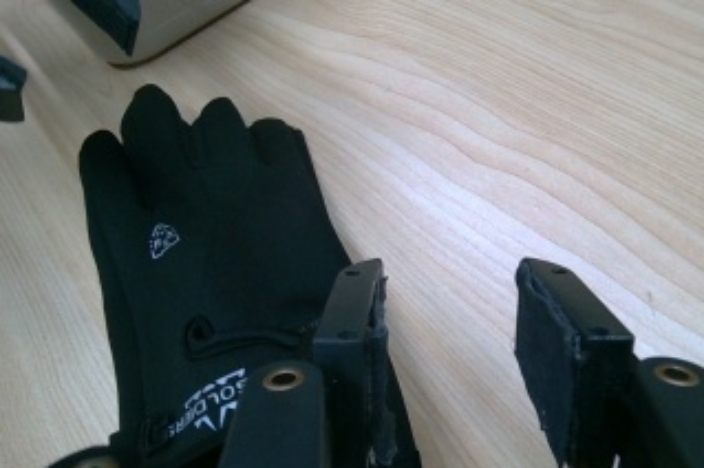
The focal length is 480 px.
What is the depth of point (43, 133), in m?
0.278
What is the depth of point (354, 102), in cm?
25.4
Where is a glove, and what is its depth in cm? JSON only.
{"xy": [219, 250], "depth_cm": 19.1}
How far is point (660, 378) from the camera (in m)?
0.068
